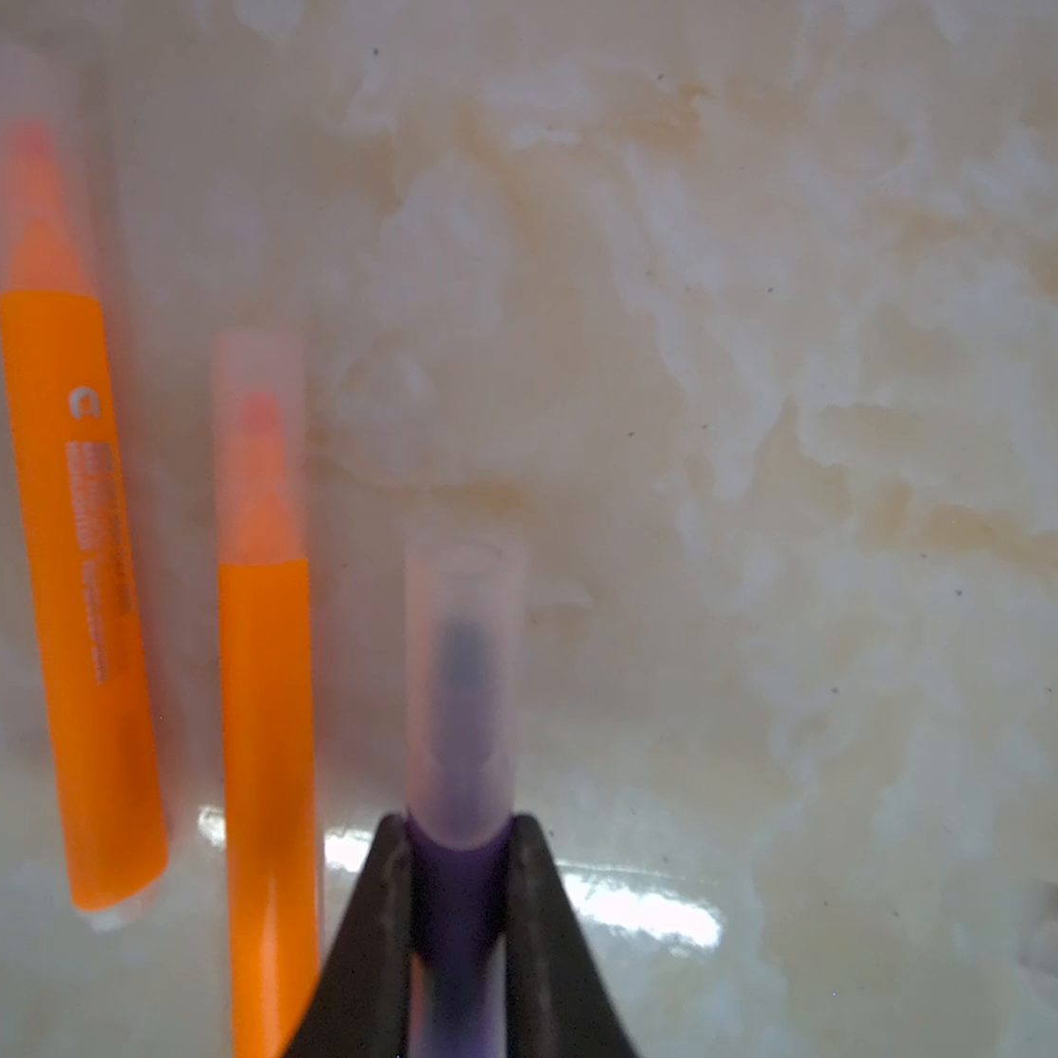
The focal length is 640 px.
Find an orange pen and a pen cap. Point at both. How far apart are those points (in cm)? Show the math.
Orange pen: at (52, 331), depth ≈ 10.0 cm
Pen cap: at (20, 91), depth ≈ 10.8 cm
Difference across the image ≈ 4.1 cm
Depth difference = 10.8 - 10.0 = 0.8 cm
Distance = √(difference across the image² + depth difference²) = √(4.1² + 0.8²) = 4.2 cm
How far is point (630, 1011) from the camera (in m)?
0.127
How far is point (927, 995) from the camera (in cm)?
13.2
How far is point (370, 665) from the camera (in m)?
0.119
